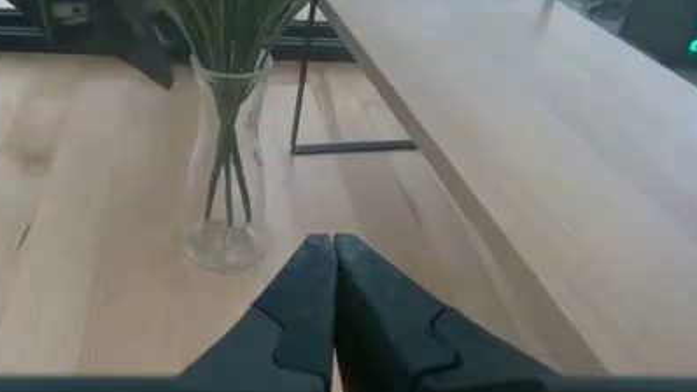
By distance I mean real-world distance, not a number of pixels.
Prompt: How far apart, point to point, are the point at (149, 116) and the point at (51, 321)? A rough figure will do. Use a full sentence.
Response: From the point at (149, 116) to the point at (51, 321) it is 0.24 metres.

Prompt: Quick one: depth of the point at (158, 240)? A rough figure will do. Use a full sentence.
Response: The distance between the lens and the point at (158, 240) is 0.38 metres.

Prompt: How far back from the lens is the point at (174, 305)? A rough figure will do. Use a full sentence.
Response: The point at (174, 305) has a depth from the camera of 0.34 metres.

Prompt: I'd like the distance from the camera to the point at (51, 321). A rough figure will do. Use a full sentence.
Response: The range from the camera to the point at (51, 321) is 0.32 metres.

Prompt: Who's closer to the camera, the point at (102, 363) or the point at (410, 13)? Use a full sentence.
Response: Of the point at (102, 363) and the point at (410, 13), nearest the camera position is the point at (102, 363).

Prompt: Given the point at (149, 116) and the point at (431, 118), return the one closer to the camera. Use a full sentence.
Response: Of the point at (431, 118) and the point at (149, 116), the one nearer the lens is the point at (431, 118).

